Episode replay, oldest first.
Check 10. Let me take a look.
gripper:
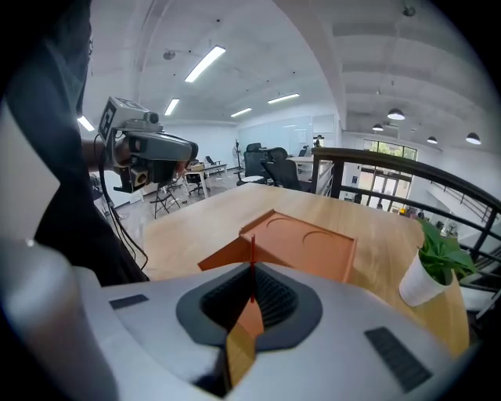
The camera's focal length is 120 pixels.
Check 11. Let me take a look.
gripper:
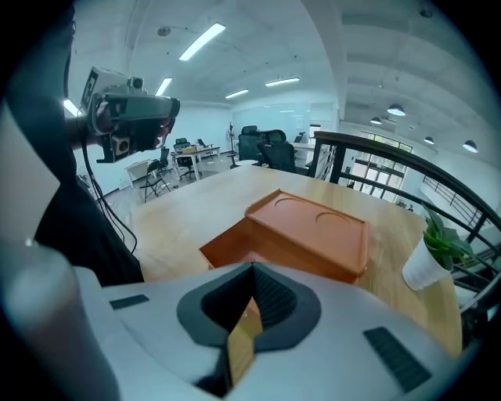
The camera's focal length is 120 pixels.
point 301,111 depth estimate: 13 ft
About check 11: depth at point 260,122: 16 ft
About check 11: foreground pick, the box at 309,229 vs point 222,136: the box at 309,229
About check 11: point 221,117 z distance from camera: 17 ft
